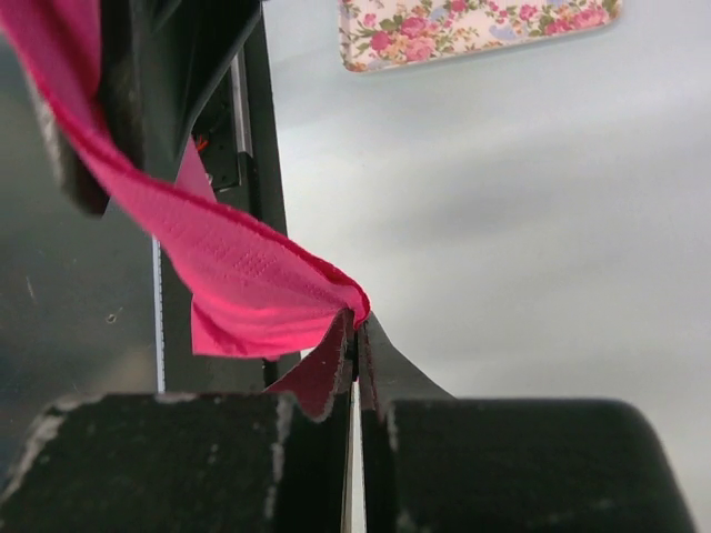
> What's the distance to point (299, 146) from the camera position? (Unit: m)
0.502 m
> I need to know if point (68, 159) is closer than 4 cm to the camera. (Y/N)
N
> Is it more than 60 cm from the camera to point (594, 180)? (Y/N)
N
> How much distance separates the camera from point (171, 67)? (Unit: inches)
4.2 in
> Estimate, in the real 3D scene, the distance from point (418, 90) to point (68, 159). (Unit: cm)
44.9 cm
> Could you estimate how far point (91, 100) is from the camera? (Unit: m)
0.086 m
